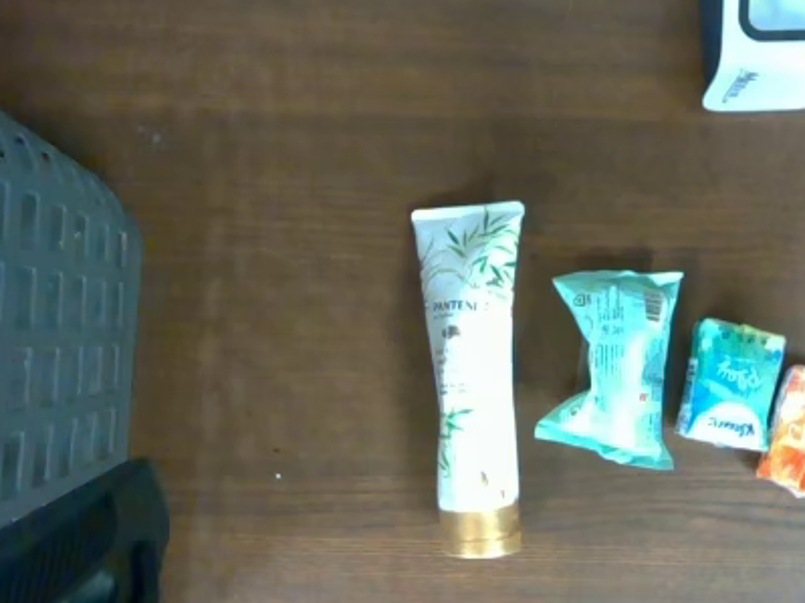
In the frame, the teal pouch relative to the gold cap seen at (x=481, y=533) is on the right.
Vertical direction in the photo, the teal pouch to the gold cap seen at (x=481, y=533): down.
